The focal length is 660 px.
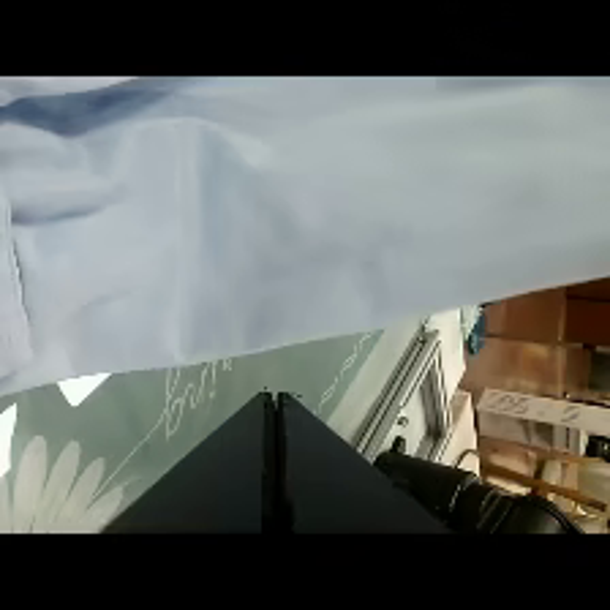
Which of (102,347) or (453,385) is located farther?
(453,385)

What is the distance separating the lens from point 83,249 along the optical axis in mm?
274

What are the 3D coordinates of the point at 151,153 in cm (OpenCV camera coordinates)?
(-6.1, -7.4, 30.1)

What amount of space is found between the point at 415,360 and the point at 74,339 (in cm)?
38.4

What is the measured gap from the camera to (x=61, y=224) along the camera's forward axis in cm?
26.3

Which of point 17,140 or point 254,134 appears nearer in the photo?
point 17,140

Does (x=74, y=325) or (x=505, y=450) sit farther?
(x=505, y=450)

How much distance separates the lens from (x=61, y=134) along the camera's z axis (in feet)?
0.84

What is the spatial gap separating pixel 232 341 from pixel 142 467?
88 mm

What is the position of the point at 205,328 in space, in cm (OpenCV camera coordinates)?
(-4.2, 0.7, 34.8)

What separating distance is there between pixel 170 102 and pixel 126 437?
15.8 cm

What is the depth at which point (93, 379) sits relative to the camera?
0.934 feet

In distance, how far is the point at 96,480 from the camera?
0.29 meters

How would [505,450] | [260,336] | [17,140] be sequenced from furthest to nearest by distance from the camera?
[505,450]
[260,336]
[17,140]

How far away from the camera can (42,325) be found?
26.1 cm

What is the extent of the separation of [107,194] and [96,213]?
0.033ft

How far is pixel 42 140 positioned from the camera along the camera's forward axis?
25.0cm

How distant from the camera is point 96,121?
10.65 inches

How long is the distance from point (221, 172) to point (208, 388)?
4.53 inches

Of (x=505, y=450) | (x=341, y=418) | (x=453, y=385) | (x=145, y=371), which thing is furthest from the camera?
(x=505, y=450)

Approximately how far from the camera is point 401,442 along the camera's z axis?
57.6cm

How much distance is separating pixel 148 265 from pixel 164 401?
68mm

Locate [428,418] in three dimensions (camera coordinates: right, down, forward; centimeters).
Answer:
(14.5, 10.3, 65.7)
